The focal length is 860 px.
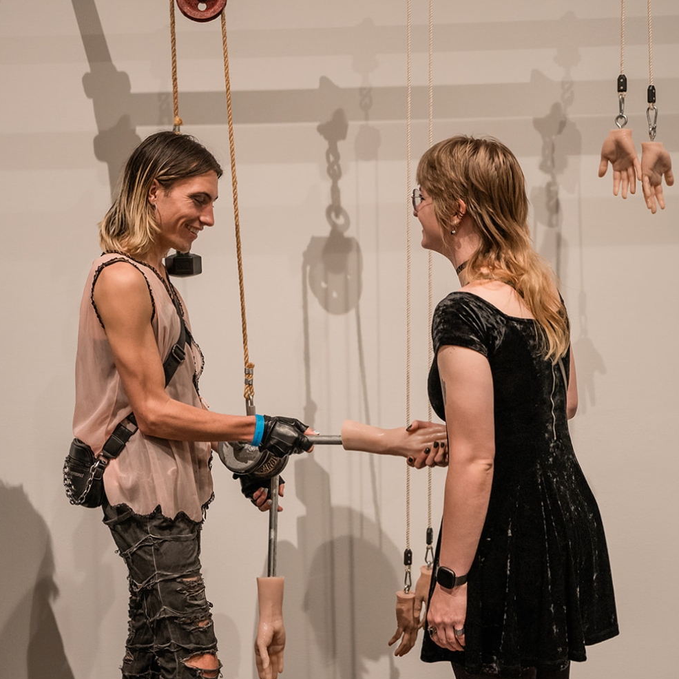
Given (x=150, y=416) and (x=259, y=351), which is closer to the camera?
(x=150, y=416)

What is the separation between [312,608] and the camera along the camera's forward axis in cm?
301

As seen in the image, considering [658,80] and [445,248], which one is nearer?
[445,248]

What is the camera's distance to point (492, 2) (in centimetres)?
289

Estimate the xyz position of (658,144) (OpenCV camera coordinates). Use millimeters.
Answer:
(913, -557, 2480)

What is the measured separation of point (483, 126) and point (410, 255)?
1.62 feet

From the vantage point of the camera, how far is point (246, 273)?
296 centimetres

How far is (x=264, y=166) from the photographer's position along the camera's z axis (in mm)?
2935

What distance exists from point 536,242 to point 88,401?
160 cm

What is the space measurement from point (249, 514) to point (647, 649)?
4.73 ft

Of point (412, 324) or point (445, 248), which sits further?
point (412, 324)

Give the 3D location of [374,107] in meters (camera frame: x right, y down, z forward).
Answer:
(0.12, -0.78, 2.92)

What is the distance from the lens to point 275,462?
2193 millimetres

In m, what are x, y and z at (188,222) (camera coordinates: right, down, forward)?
(-0.37, -0.29, 2.13)

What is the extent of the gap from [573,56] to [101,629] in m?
2.55

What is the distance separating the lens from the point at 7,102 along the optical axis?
117 inches

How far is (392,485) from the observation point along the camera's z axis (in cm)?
299

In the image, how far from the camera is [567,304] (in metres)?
2.94

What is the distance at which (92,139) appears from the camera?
297cm

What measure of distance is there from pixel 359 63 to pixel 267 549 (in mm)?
1702

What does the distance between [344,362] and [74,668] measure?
56.7 inches
